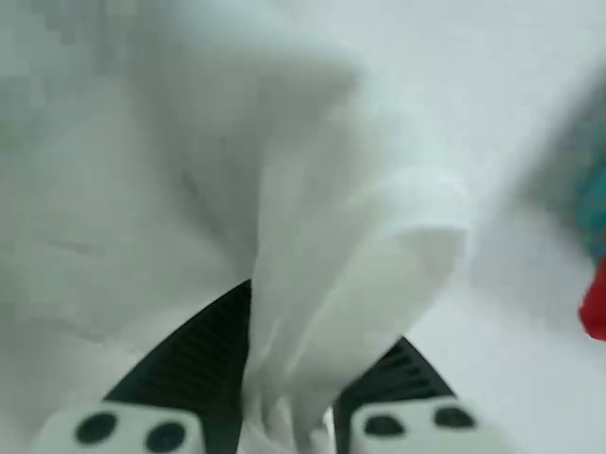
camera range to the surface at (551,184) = 16.4 cm
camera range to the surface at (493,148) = 15.8 cm
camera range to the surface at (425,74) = 14.6 cm
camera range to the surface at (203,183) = 13.7 cm
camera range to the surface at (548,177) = 16.2 cm
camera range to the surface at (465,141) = 15.7 cm
